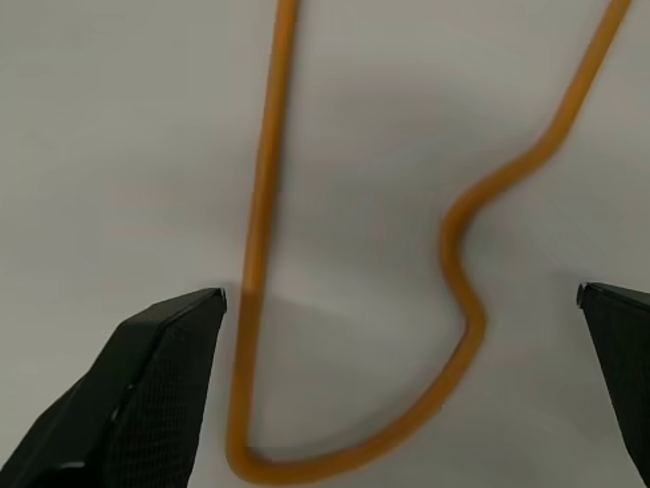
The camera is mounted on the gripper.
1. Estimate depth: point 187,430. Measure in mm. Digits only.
78
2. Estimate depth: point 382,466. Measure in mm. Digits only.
104
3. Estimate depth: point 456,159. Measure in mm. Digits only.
112
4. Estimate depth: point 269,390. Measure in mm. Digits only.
107
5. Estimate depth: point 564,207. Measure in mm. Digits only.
111
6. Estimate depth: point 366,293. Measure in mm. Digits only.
109
